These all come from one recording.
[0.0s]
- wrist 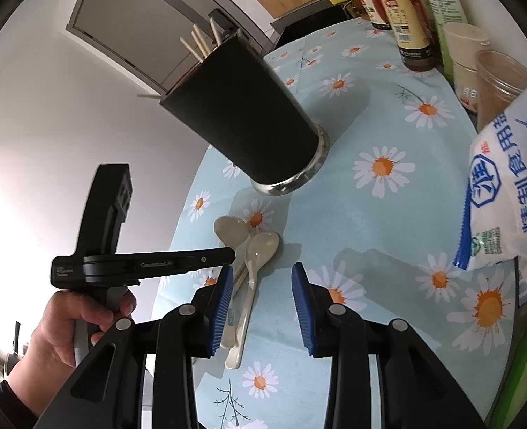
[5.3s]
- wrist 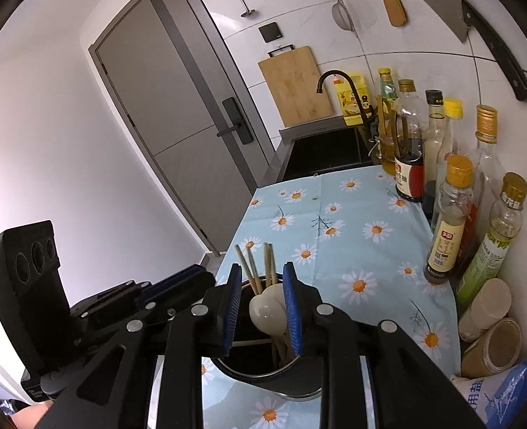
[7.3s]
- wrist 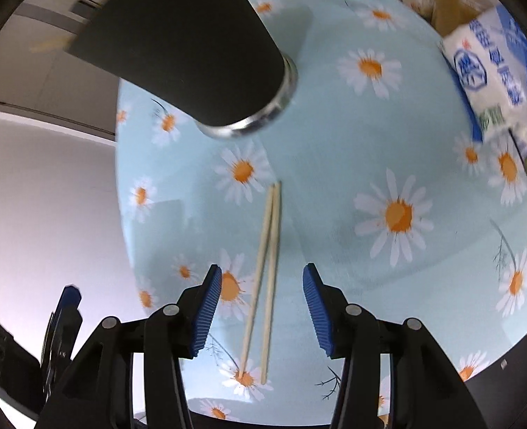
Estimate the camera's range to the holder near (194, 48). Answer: The holder near (194, 48) has a depth from the camera of 8.9cm.
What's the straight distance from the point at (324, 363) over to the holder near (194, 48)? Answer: The point at (324, 363) and the holder near (194, 48) sit about 24.6cm from each other.
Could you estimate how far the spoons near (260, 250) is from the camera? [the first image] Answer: Judging by eye, the spoons near (260, 250) are 21.7cm from the camera.
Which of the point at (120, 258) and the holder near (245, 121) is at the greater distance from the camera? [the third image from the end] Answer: Depth comparison of the point at (120, 258) and the holder near (245, 121): the farther is the holder near (245, 121).
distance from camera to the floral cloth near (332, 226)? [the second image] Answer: The floral cloth near (332, 226) is at a depth of 44.9cm.
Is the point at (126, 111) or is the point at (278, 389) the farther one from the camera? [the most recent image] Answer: Between the point at (278, 389) and the point at (126, 111), the one that lies farther from the camera is the point at (126, 111).
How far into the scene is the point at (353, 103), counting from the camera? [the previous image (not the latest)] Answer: Relative to the camera, the point at (353, 103) sits at a depth of 79.6cm.
